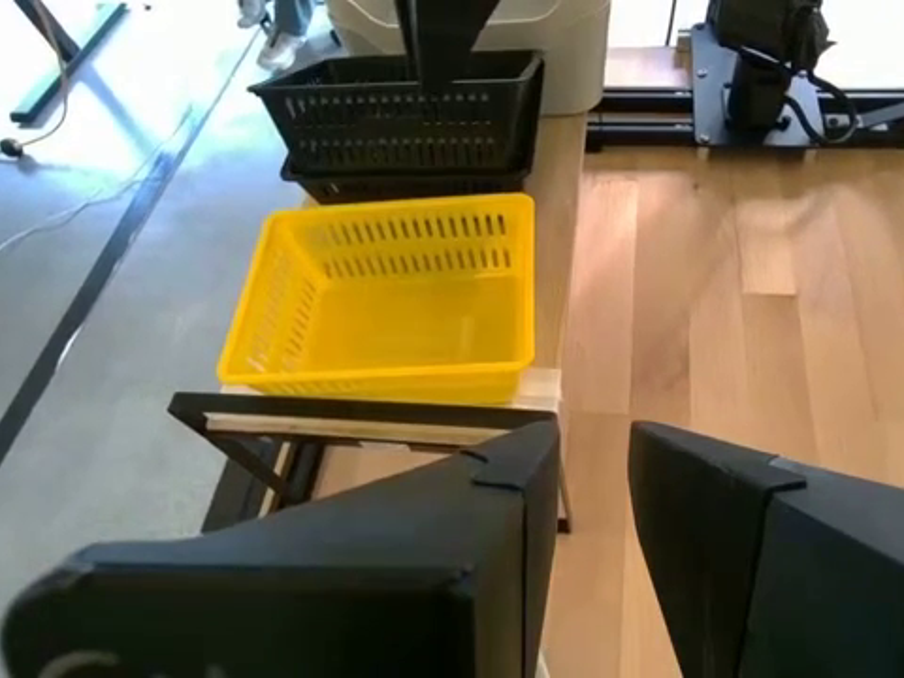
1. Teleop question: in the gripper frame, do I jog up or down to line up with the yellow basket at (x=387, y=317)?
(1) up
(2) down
(2) down
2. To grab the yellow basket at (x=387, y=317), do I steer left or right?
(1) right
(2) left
(2) left
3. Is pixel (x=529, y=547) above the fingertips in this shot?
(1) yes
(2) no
(2) no
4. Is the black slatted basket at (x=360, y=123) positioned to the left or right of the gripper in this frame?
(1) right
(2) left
(2) left
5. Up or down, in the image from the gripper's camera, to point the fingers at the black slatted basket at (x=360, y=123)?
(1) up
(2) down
(1) up
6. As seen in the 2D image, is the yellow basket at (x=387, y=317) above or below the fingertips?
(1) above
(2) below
(1) above
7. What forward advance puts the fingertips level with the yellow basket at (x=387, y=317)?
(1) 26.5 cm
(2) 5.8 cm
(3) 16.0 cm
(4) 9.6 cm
(1) 26.5 cm
